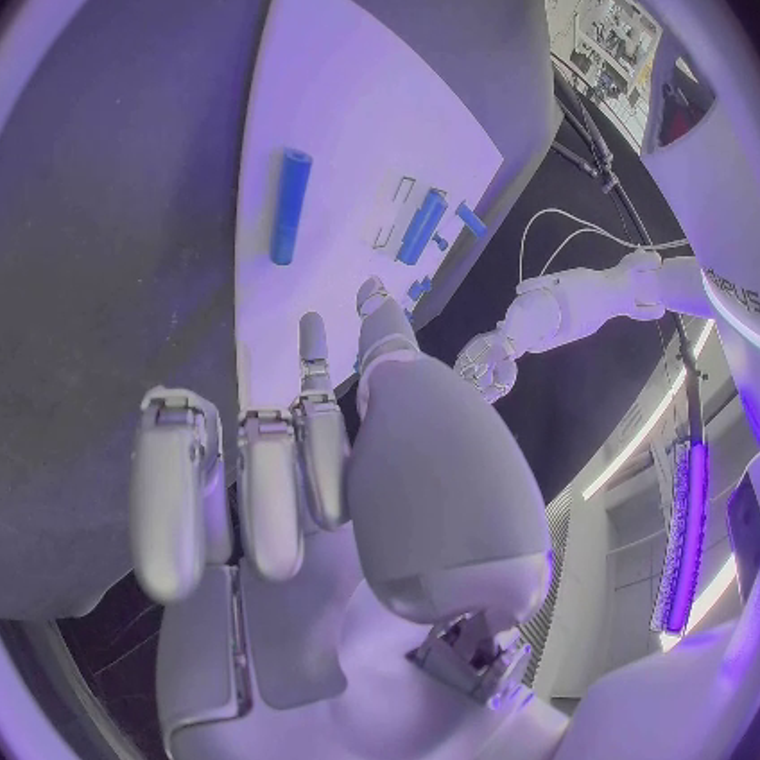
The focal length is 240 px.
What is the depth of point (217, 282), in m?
0.119
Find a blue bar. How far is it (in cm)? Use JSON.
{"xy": [427, 217], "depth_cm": 18.7}
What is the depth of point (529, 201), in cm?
56.3
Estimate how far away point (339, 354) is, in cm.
34.0
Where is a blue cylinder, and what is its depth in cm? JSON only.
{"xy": [296, 167], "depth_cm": 9.0}
